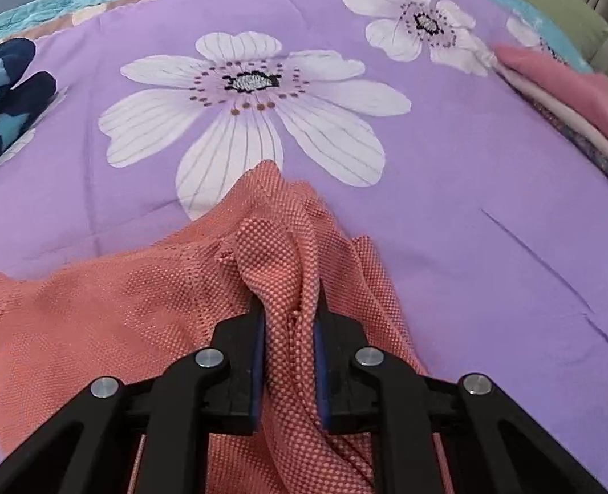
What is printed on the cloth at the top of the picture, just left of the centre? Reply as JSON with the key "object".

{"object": "white flower"}

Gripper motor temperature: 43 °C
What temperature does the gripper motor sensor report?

The gripper motor sensor reports 43 °C.

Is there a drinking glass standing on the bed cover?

No, there is no drinking glass in view.

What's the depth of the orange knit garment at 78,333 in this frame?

Approx. 11.8 cm

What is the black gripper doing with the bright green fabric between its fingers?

The fabric it's pinching is salmon-orange, not green.

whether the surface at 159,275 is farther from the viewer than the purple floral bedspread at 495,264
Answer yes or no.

No

